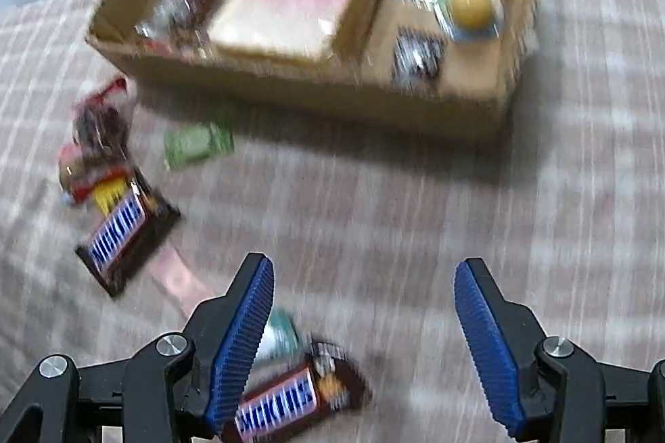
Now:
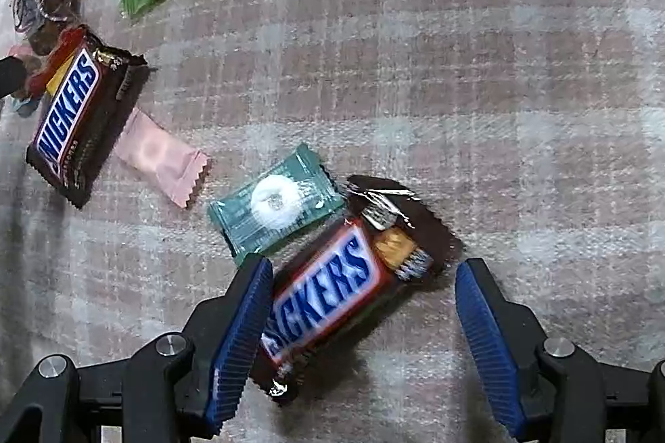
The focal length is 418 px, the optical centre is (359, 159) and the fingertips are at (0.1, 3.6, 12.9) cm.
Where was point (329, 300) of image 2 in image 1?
[285, 411]
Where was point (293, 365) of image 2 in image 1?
out of view
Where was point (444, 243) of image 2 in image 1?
[361, 390]
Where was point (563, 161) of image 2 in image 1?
[451, 347]
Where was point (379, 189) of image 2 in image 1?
[325, 349]
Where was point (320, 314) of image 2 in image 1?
[278, 419]
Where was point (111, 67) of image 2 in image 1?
[155, 214]
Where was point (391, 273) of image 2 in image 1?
[325, 403]
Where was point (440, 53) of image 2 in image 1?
[384, 261]
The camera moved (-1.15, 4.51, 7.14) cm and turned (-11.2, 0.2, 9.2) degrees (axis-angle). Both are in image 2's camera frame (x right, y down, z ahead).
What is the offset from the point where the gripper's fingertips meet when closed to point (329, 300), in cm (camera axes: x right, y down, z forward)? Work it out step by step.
Match in image 1: (285, 411)
Lens distortion: too large to triangulate
Estimated depth ≈ 11.6 cm
Right of the camera ≈ -0.9 cm
Down from the camera ≈ 4.1 cm
Offset = (right, down, depth) − fingertips = (-0.9, 4.1, 11.6) − (0.1, 3.6, 12.9) = (-1.0, 0.5, -1.3) cm
Between the fingers? yes
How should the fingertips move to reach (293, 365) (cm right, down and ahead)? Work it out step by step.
Match in image 1: out of view, so can't triangulate
Estimated depth ≈ 12.0 cm
Right of the camera ≈ -2.1 cm
Down from the camera ≈ 6.5 cm
Offset = (right, down, depth) − fingertips = (-2.1, 6.5, 12.0) − (0.1, 3.6, 12.9) = (-2.2, 2.9, -0.9) cm
Between the fingers? no
